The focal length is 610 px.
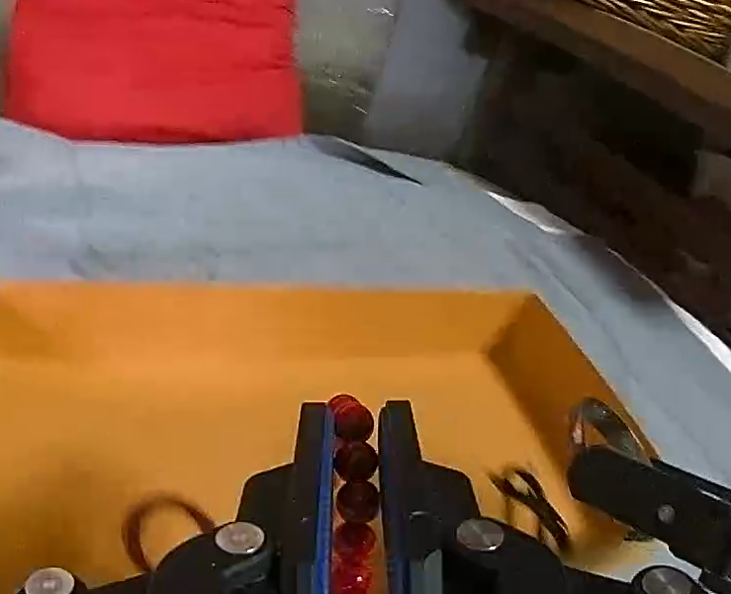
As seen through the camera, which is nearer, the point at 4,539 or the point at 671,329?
the point at 4,539

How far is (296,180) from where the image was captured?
0.627 meters

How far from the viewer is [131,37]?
671 millimetres

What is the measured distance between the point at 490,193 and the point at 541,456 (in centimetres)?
41.9

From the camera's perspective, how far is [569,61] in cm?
104.8

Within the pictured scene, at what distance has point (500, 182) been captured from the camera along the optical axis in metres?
1.133

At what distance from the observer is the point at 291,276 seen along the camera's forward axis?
46.7 cm

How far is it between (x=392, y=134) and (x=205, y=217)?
68.6 centimetres

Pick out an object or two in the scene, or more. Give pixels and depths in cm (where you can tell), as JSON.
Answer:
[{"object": "red bead bracelet", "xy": [351, 498]}, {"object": "open orange box", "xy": [238, 346], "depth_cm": 36.9}, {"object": "red cushion", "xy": [153, 20], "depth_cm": 68.4}]

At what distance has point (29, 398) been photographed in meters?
0.308

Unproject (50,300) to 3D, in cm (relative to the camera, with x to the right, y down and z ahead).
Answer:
(-17.6, 0.4, 30.8)

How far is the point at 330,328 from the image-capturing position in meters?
0.382

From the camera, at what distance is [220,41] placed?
0.720 metres

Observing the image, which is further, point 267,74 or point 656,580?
point 267,74

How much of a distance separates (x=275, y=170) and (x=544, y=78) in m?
0.674

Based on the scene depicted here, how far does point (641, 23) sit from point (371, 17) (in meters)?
0.474

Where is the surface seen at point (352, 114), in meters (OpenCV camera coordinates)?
(-0.022, -0.327, 1.051)

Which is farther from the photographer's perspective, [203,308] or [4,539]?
[203,308]
